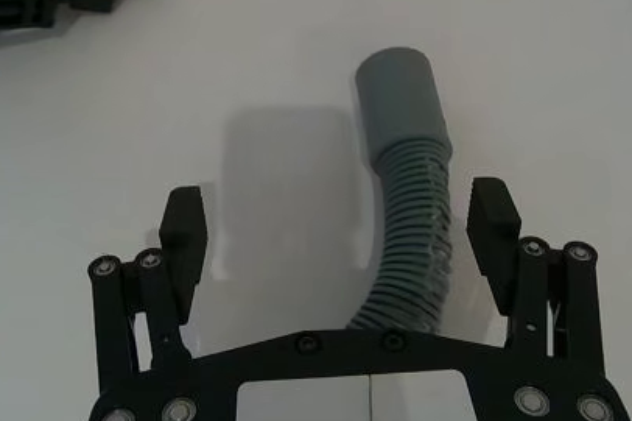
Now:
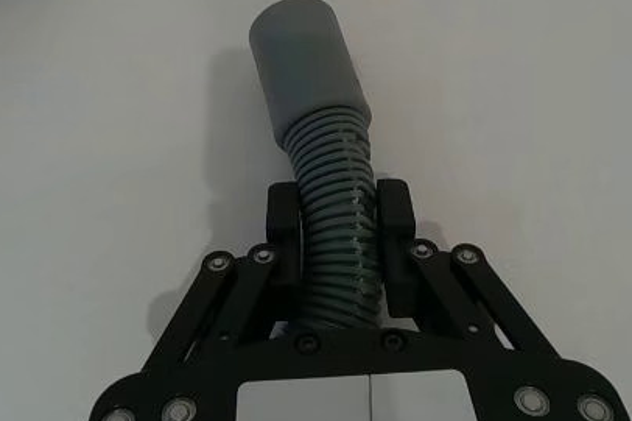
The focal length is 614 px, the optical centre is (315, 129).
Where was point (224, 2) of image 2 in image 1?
[283, 54]
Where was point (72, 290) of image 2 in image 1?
hidden
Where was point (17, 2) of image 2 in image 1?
[104, 51]
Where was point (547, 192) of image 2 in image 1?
[567, 221]
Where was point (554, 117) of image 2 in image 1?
[573, 157]
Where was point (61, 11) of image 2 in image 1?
[142, 60]
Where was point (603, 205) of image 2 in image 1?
[616, 233]
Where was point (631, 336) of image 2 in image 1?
out of view
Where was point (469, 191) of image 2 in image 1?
hidden
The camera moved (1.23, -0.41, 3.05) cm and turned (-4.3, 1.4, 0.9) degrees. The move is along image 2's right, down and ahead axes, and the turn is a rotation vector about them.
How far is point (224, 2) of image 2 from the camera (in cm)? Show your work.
Match in image 1: (283, 54)
Lens distortion: small
With the camera's turn undone = (283, 54) rotated by (4.3, -1.4, -0.9) degrees = (266, 7)
Disparity in x = 266 - 224 = 42 px
Pixels from centre = 266 - 315 = -49 px
Depth = (focal length * move right - pixels from centre * move ahead) / disparity = (614 * 1.23 - (-49) * 3.05) / 42 = (755.22 - (-149.45)) / 42 = 904.67 / 42 = 21.5 cm
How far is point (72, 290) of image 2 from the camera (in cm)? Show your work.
Match in image 1: hidden, so can't triangulate
Depth by eye ~ 17.5 cm
